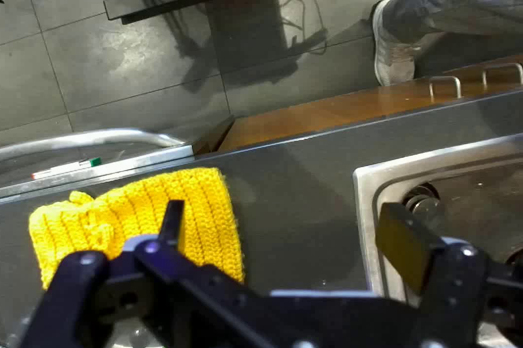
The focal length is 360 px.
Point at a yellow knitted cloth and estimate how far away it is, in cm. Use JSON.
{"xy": [82, 223], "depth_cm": 46.8}
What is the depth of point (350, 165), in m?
0.437
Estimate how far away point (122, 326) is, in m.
0.537
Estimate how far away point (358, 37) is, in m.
1.197
